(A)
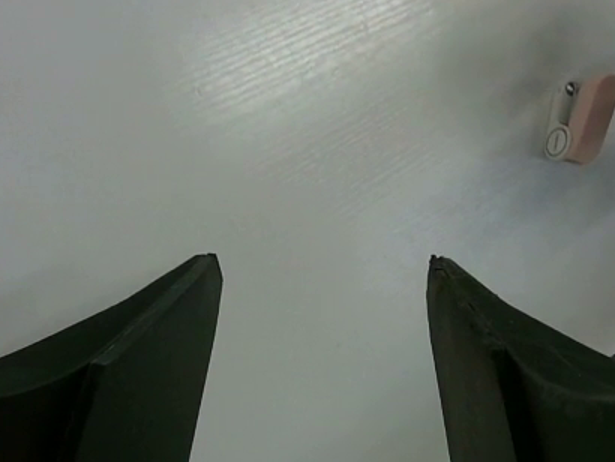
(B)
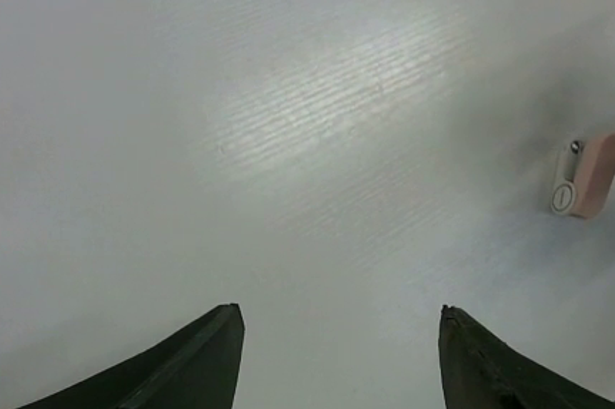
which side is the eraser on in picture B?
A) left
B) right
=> B
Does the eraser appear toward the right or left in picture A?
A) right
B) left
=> A
